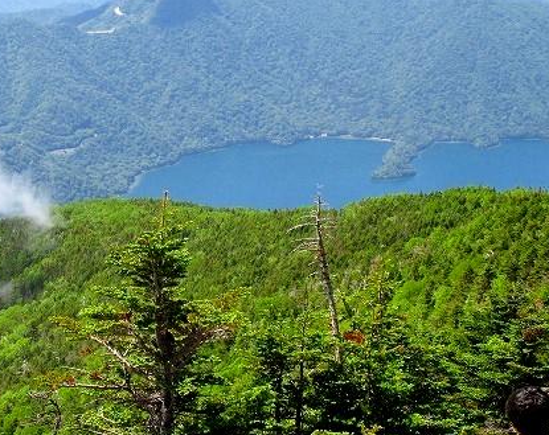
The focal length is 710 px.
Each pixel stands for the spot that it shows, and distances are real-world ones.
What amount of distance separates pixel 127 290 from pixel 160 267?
0.85m

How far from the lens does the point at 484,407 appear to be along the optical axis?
603 inches

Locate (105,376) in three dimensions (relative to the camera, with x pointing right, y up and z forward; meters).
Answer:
(-3.67, -3.45, 15.21)

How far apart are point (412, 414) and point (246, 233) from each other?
64.0 m

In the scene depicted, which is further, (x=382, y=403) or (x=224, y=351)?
(x=224, y=351)

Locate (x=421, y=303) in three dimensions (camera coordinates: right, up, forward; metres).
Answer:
(6.06, -3.59, 30.82)

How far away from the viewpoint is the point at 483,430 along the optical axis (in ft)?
45.1

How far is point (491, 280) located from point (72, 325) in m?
20.4

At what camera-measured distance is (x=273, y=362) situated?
15.2 meters

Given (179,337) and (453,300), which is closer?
(179,337)

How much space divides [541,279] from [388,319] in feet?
41.9

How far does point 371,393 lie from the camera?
47.7 feet

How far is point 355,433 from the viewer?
14.5 m

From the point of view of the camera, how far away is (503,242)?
3581 cm

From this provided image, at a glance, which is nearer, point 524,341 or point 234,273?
point 524,341

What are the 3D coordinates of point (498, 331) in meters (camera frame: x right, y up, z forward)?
(5.08, -2.60, 17.17)

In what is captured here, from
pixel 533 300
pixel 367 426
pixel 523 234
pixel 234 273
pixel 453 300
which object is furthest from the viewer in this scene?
pixel 234 273

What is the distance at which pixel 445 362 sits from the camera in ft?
52.9

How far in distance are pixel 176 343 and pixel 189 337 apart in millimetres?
396

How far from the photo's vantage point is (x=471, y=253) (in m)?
37.2

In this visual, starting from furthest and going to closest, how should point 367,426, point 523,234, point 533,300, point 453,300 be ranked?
point 523,234 → point 453,300 → point 533,300 → point 367,426

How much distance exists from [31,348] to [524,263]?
54.5 meters

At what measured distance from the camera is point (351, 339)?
15665mm
